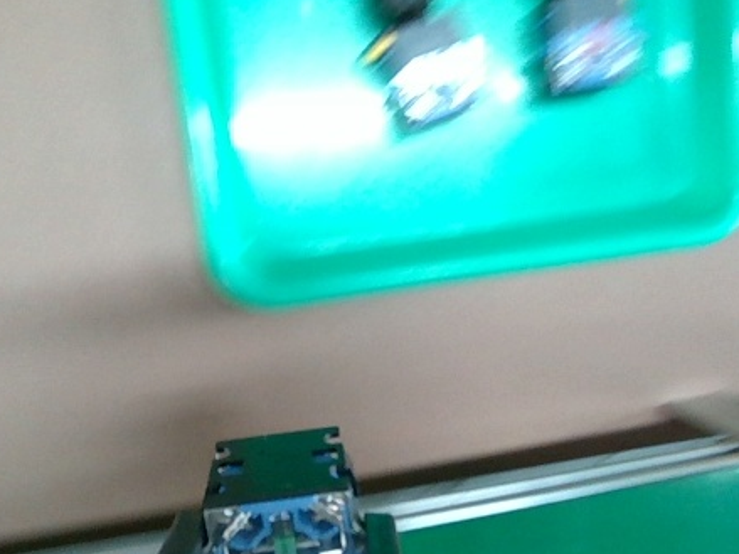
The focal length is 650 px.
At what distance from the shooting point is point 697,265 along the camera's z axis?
33.6 cm

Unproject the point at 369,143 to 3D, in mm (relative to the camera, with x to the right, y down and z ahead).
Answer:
(0, -61, 306)

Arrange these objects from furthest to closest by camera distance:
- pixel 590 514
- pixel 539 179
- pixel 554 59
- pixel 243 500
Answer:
pixel 539 179 > pixel 554 59 > pixel 590 514 > pixel 243 500

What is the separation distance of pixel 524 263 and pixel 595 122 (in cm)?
8.0

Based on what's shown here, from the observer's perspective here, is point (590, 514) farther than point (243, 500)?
Yes

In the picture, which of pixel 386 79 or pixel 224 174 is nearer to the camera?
pixel 224 174

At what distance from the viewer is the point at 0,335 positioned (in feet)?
0.954

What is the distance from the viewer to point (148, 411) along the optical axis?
0.999 ft

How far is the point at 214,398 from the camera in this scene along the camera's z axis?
0.308 metres

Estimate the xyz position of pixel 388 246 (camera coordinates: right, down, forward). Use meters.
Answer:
(0.008, -0.014, 0.308)

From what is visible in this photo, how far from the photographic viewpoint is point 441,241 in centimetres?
31.0

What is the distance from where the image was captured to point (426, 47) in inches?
10.96

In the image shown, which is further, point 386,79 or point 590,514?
point 386,79

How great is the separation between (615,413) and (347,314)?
0.149m

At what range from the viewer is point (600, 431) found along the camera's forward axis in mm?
339

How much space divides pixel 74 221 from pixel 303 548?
8.37 inches

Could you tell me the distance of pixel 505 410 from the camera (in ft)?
1.083

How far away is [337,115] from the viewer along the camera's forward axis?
30.2cm

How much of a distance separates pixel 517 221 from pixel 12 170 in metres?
0.234

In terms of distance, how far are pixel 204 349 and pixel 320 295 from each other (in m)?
0.065

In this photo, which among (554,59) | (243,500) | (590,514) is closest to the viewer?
(243,500)

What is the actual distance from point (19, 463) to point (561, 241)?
278mm

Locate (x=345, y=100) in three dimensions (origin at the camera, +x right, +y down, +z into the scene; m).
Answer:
(-0.011, -0.080, 0.302)
